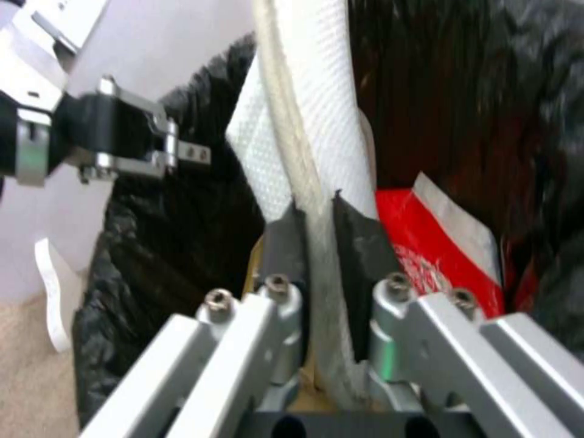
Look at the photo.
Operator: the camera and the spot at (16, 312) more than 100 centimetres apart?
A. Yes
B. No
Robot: B. No
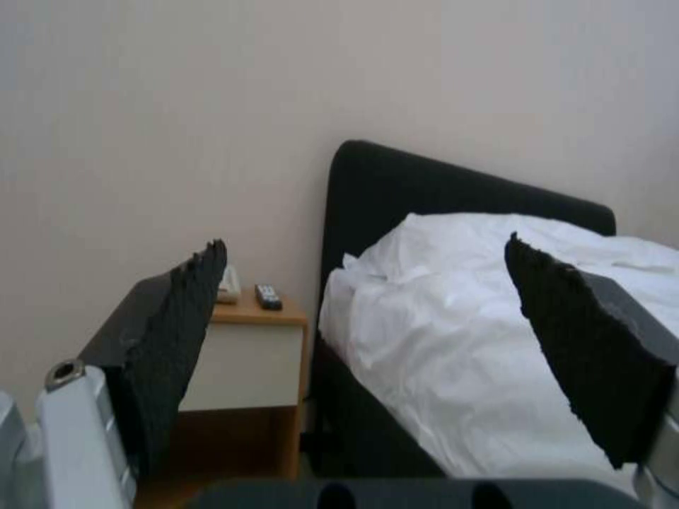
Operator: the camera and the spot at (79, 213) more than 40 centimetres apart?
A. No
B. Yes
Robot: B. Yes
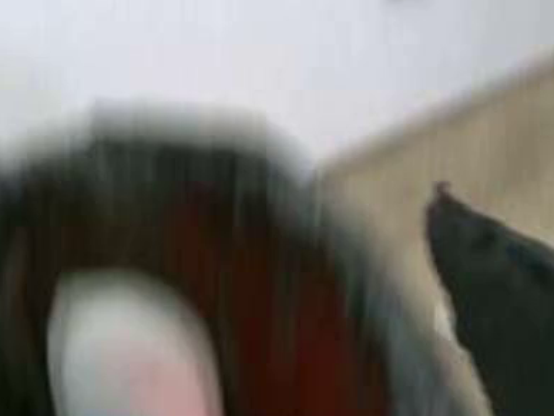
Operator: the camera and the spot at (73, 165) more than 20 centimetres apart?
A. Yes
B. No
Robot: A. Yes
